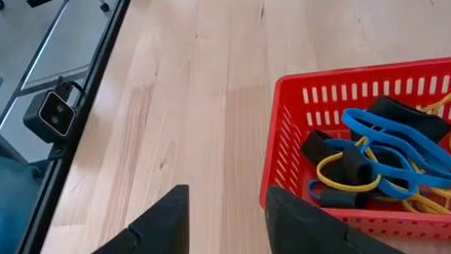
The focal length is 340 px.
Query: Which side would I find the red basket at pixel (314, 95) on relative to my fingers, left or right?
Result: Relative to the gripper, the red basket at pixel (314, 95) is on the right.
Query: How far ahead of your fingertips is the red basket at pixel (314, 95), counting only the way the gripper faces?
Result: Only counting the approach direction, the red basket at pixel (314, 95) is forward of the fingertip plane by 16.0 centimetres.
